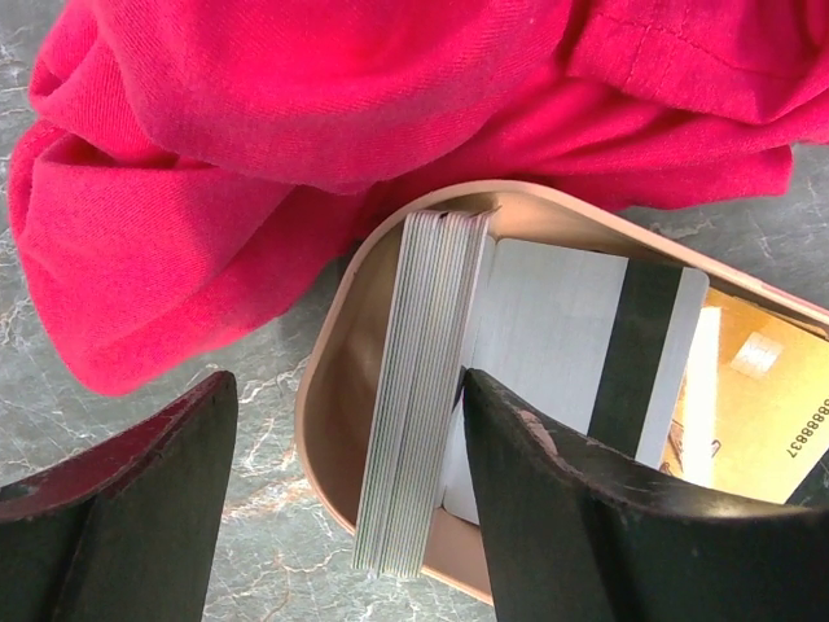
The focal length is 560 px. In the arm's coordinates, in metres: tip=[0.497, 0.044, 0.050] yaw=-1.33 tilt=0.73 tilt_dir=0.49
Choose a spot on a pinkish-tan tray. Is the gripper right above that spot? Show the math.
Pinkish-tan tray: at (321, 415)
Spot straight below the gripper: (353, 375)
Error right in the picture: about -0.008 m
Error up in the picture: about -0.011 m
Picture right, in the arm's axes = (cos(yaw), sin(yaw)) = (cos(-1.33), sin(-1.33)) = (0.238, -0.971)
Picture up, in the arm's axes = (-sin(yaw), cos(yaw)) = (0.971, 0.238)
Move = error right * picture right + error up * picture up = -0.008 * (0.238, -0.971) + (-0.011) * (0.971, 0.238) = (-0.013, 0.005) m
Target = tip + move = (0.497, 0.044) + (-0.013, 0.005) = (0.484, 0.049) m
Length of the move = sqrt((-0.013)^2 + 0.005^2) = 0.014 m
Lined up (within 0.02 m)? 0.014 < 0.02, so yes
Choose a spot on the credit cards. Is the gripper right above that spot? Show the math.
Credit cards: at (431, 390)
Spot straight below the gripper: (353, 375)
Error right in the picture: about 0.024 m
Error up in the picture: about 0.004 m
Picture right, in the arm's axes = (cos(yaw), sin(yaw)) = (cos(-1.33), sin(-1.33)) = (0.238, -0.971)
Picture up, in the arm's axes = (-sin(yaw), cos(yaw)) = (0.971, 0.238)
Move = error right * picture right + error up * picture up = 0.024 * (0.238, -0.971) + 0.004 * (0.971, 0.238) = (0.010, -0.022) m
Target = tip + move = (0.497, 0.044) + (0.010, -0.022) = (0.507, 0.022) m
Length of the move = sqrt(0.010^2 + (-0.022)^2) = 0.024 m
Lined up (within 0.02 m)? 0.024 >= 0.02, so no
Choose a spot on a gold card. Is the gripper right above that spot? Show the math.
Gold card: at (783, 403)
Spot straight below the gripper: (353, 375)
Error right in the picture: about 0.110 m
Error up in the picture: about -0.004 m
Picture right, in the arm's axes = (cos(yaw), sin(yaw)) = (cos(-1.33), sin(-1.33)) = (0.238, -0.971)
Picture up, in the arm's axes = (-sin(yaw), cos(yaw)) = (0.971, 0.238)
Move = error right * picture right + error up * picture up = 0.110 * (0.238, -0.971) + (-0.004) * (0.971, 0.238) = (0.022, -0.108) m
Target = tip + move = (0.497, 0.044) + (0.022, -0.108) = (0.519, -0.064) m
Length of the move = sqrt(0.022^2 + (-0.108)^2) = 0.110 m
Lined up (within 0.02 m)? 0.110 >= 0.02, so no
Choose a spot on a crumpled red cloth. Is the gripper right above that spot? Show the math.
Crumpled red cloth: at (315, 117)
Spot straight below the gripper: (353, 375)
Error right in the picture: about 0.009 m, ignoring height (the point only appears left of the landing spot because of the viewpoint)
Error up in the picture: about 0.058 m
Picture right, in the arm's axes = (cos(yaw), sin(yaw)) = (cos(-1.33), sin(-1.33)) = (0.238, -0.971)
Picture up, in the arm's axes = (-sin(yaw), cos(yaw)) = (0.971, 0.238)
Move = error right * picture right + error up * picture up = 0.009 * (0.238, -0.971) + 0.058 * (0.971, 0.238) = (0.058, 0.005) m
Target = tip + move = (0.497, 0.044) + (0.058, 0.005) = (0.555, 0.049) m
Length of the move = sqrt(0.058^2 + 0.005^2) = 0.058 m
Lined up (within 0.02 m)? 0.058 >= 0.02, so no
